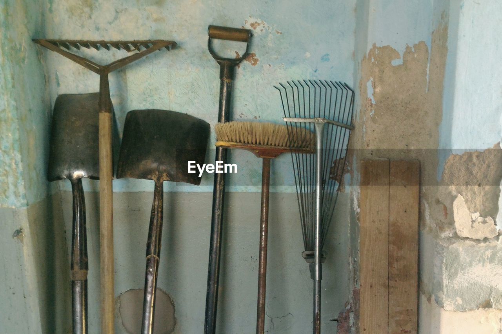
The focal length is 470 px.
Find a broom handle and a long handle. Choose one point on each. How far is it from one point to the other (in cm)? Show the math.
Broom handle: at (263, 244), depth ≈ 138.3 cm
Long handle: at (318, 230), depth ≈ 133.8 cm
Gap in the image plane ≈ 16.0 cm
Depth gap = 138.3 − 133.8 = 4.5 cm
Distance = √(gap in the image plane² + depth gap²) = √(16.0² + 4.5²) = 16.6 cm
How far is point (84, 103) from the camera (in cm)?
140.4
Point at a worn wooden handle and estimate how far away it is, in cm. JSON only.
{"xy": [105, 223], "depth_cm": 132.5}
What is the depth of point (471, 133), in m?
1.12
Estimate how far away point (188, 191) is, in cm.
145.6
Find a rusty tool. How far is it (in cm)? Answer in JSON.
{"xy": [321, 164], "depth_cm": 133.8}
